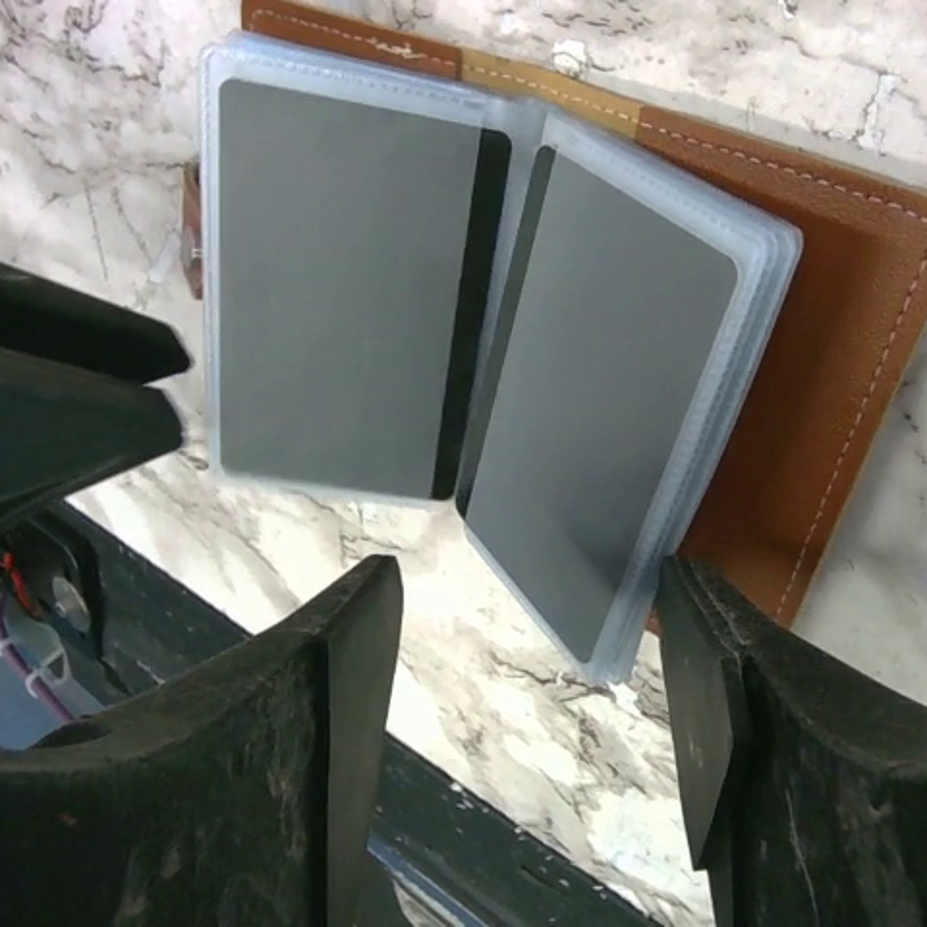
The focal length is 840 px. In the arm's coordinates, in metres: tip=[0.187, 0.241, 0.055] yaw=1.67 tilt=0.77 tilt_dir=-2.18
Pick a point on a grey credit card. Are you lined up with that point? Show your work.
Grey credit card: pixel (350, 250)
Spot straight below the gripper: (580, 539)
Error right in the image ≈ -0.053 m
Error up in the image ≈ 0.051 m
Image right, in the arm's axes = (cos(yaw), sin(yaw)) = (cos(1.67), sin(1.67)) = (-0.099, 0.995)
Image up, in the arm's axes = (-sin(yaw), cos(yaw)) = (-0.995, -0.099)
Move = error right * image right + error up * image up = -0.053 * (-0.099, 0.995) + 0.051 * (-0.995, -0.099) = (-0.045, -0.058) m
New position = tip + move = (0.187, 0.241) + (-0.045, -0.058) = (0.142, 0.183) m
Distance to move = sqrt((-0.045)^2 + (-0.058)^2) = 0.073 m
Lined up (within 0.02 m)? 0.073 >= 0.02, so no
